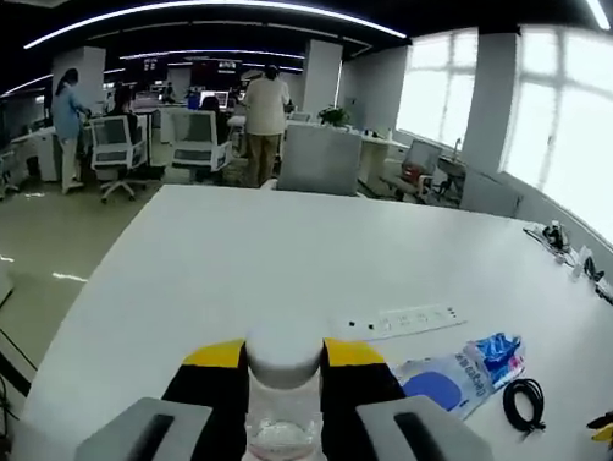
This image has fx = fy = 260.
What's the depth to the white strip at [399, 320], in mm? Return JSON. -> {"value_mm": 416}
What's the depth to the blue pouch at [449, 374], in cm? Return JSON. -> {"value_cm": 30.1}
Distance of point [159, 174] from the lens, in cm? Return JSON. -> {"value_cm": 272.7}
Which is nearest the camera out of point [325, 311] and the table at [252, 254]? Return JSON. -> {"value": "point [325, 311]"}
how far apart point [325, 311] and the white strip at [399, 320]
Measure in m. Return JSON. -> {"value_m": 0.136}
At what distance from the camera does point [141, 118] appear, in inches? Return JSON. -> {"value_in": 95.6}
